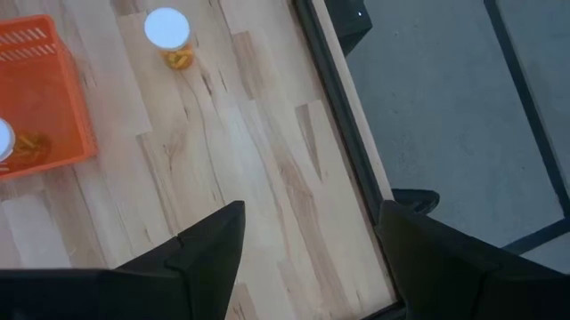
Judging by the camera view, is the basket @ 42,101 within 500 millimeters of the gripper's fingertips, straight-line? yes
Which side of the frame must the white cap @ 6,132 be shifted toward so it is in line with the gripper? right
